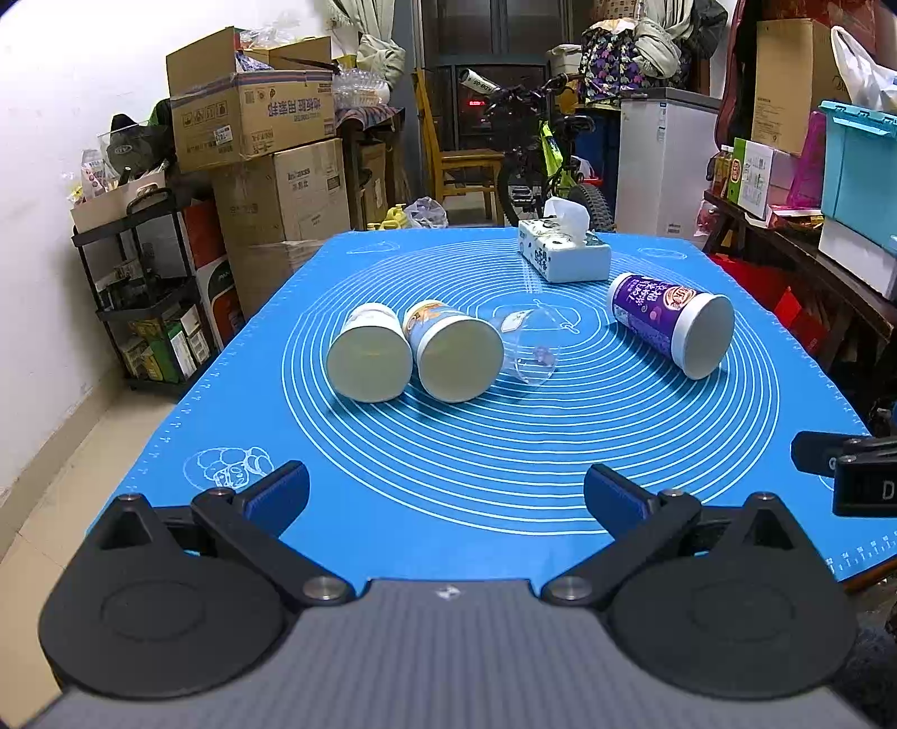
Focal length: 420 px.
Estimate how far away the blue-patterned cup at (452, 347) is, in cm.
31.5
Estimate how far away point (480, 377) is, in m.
0.325
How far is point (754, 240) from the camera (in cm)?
104.6
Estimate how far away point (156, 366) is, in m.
1.028
